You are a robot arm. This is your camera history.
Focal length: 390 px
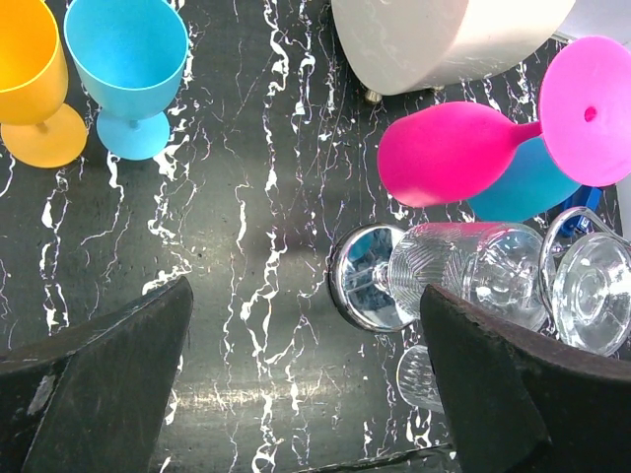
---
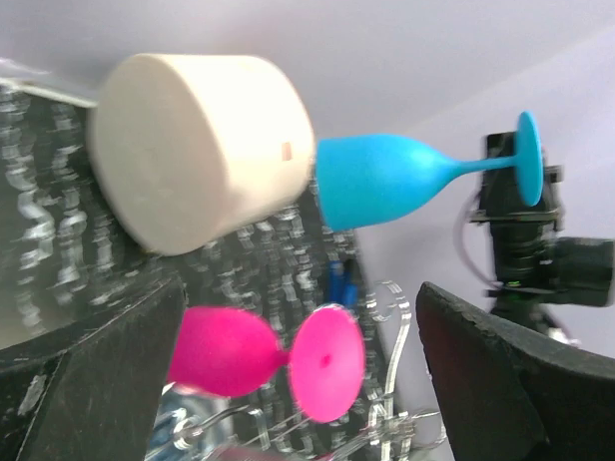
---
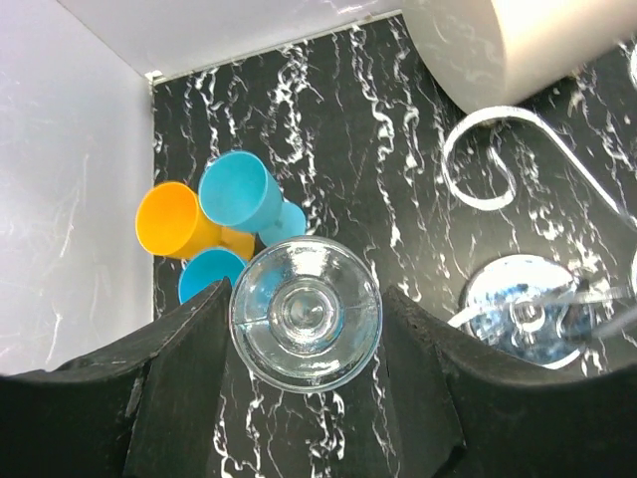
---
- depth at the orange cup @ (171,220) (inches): 18
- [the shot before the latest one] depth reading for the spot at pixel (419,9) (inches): 24
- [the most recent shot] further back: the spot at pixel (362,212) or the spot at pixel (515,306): spot at pixel (362,212)
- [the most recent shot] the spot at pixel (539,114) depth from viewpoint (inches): 20
